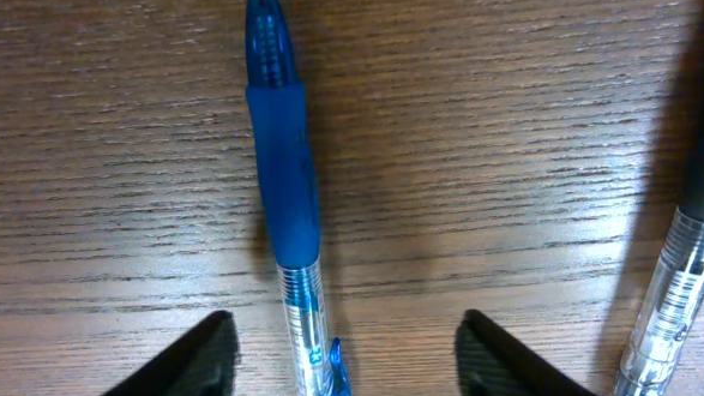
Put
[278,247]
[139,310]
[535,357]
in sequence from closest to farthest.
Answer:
1. [535,357]
2. [278,247]
3. [139,310]

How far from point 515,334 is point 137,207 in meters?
0.108

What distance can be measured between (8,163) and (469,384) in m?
0.118

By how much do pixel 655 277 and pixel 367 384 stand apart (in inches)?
3.44

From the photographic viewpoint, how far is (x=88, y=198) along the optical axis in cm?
9.5

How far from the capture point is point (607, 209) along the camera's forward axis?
91 millimetres

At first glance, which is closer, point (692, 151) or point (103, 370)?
point (692, 151)

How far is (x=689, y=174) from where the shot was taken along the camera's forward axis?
83 mm

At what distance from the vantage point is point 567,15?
7.1cm

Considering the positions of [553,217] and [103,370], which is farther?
[103,370]

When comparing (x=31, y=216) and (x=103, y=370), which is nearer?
(x=31, y=216)

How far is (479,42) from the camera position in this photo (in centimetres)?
7.5

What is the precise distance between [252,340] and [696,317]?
120mm

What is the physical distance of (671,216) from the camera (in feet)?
0.300

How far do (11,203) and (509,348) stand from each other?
12.0 centimetres

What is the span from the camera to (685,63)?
0.244 ft

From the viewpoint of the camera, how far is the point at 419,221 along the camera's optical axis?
9.5cm

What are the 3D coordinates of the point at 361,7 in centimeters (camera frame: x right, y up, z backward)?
(0.2, 3.5, -7.2)

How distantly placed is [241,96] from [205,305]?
0.063 m

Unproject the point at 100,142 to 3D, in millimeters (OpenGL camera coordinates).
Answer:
(-57, 13, -88)

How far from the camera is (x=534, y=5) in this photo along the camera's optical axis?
71mm

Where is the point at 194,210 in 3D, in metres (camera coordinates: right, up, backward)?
(-0.039, -0.003, -0.096)

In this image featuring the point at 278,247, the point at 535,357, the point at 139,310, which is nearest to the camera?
the point at 535,357
